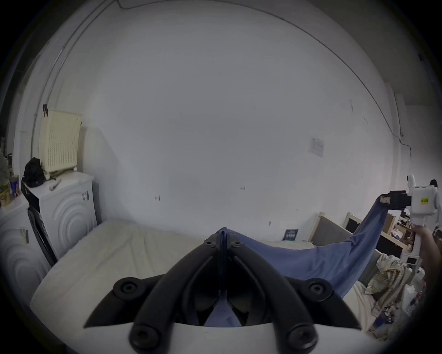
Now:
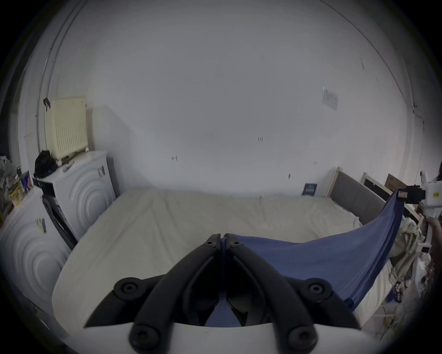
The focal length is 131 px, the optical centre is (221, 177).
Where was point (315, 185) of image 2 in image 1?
[296, 231]
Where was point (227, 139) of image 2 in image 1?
[210, 186]
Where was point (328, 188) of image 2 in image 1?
[309, 233]
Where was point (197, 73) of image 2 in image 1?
[188, 117]
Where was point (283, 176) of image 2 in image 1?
[263, 223]
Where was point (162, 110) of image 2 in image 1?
[150, 149]
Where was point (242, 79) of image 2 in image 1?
[231, 127]
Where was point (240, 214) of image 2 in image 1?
hidden
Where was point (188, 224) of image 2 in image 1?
[164, 267]
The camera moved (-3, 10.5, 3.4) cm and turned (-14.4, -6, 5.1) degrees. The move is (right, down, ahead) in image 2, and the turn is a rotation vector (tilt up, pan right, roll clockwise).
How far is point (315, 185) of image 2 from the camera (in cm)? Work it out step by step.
In image 1: (296, 231)
Lens distortion: too large to triangulate
Depth by eye ≈ 113.4 cm
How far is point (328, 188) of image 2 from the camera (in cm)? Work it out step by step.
In image 1: (309, 233)
Lens distortion: too large to triangulate
Depth by eye ≈ 113.8 cm
